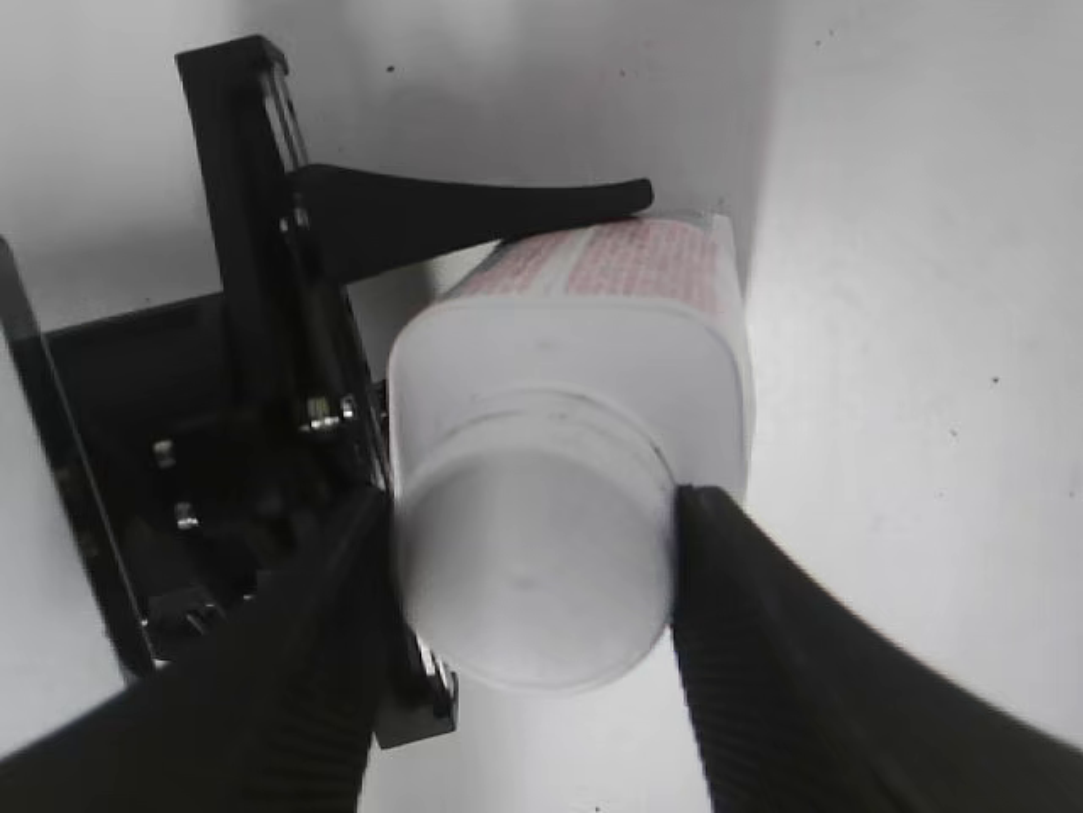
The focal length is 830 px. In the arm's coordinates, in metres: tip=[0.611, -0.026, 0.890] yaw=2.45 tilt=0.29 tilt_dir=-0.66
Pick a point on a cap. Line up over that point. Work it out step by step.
Cap: at (533, 568)
Where the gripper would land: (537, 549)
Error right in the image ~ 0.003 m
Error up in the image ~ 0.008 m, ignoring height (the point only appears below the landing spot because of the viewpoint)
Image right, in the arm's axes = (cos(yaw), sin(yaw)) = (cos(2.45), sin(2.45)) = (-0.770, 0.638)
Image up, in the arm's axes = (-sin(yaw), cos(yaw)) = (-0.638, -0.770)
Move = error right * image right + error up * image up = 0.003 * (-0.770, 0.638) + 0.008 * (-0.638, -0.770) = (-0.007, -0.004) m
New position = tip + move = (0.611, -0.026) + (-0.007, -0.004) = (0.604, -0.030) m
Length of the move = sqrt((-0.007)**2 + (-0.004)**2) = 0.008 m
Lined up before the move (within 0.02 m)? 0.008 < 0.02, so yes
